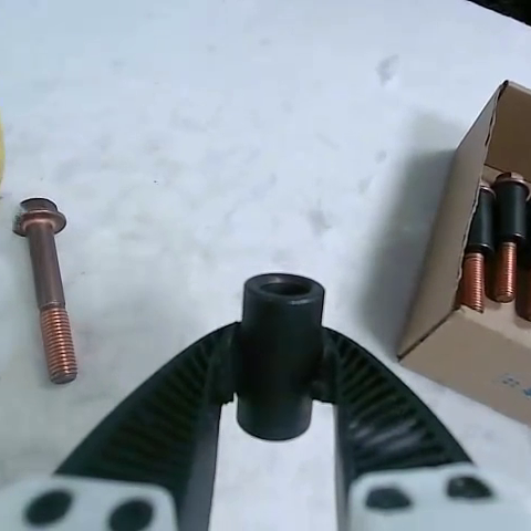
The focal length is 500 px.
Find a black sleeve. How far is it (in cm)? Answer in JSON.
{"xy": [276, 325], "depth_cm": 11.5}
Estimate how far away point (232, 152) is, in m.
0.259
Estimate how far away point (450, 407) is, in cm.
19.4
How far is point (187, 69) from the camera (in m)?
0.289
